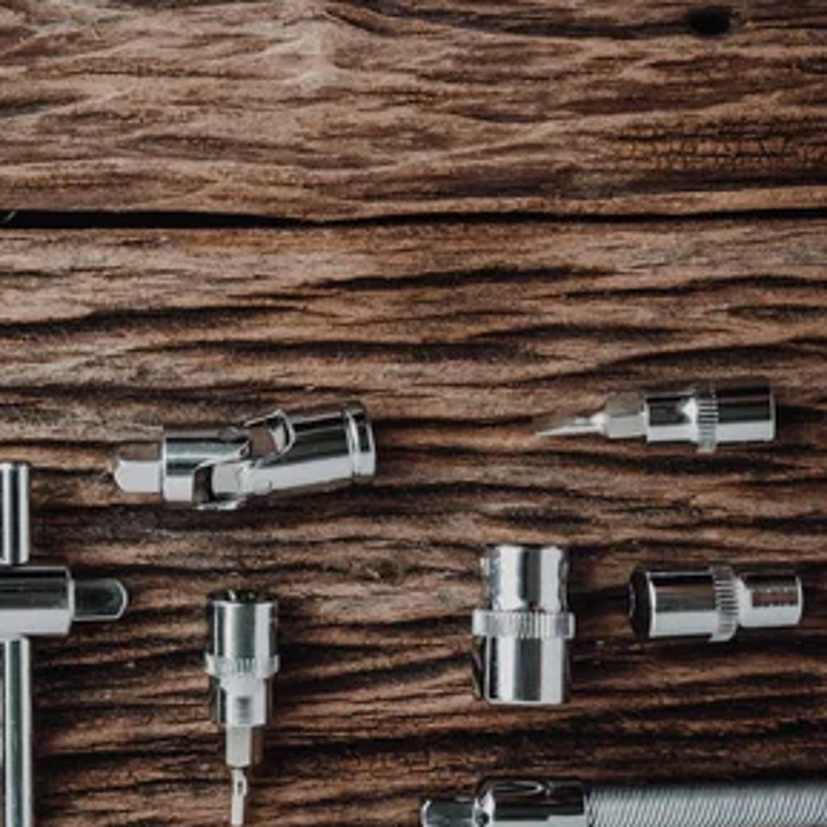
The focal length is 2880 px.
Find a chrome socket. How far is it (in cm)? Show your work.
Position in the image: (525, 628)
Opposite edges: (522, 705), (525, 545)
Apparent size = √((525 - 522)² + (705 - 545)²) = 160 px
Actual size ≈ 2.5 cm
Distance from the camera = focal length × actual size / apparent size = 2880 × 2.5 / 160 = 45.0 cm
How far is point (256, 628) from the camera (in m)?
0.446
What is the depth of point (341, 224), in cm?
45.9
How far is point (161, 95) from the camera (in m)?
0.456
